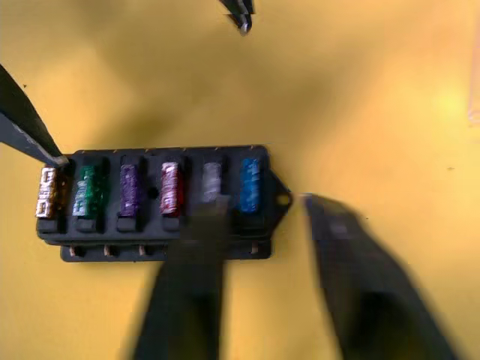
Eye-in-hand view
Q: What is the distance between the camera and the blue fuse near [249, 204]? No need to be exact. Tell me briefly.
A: 11 cm.
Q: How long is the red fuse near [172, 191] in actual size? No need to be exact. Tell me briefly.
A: Somewhere around 2 cm.
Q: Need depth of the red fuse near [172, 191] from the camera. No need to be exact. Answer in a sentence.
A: It's roughly 11 cm from the lens.
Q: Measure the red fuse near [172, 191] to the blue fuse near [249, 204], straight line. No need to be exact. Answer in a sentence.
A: The distance is about 3 cm.
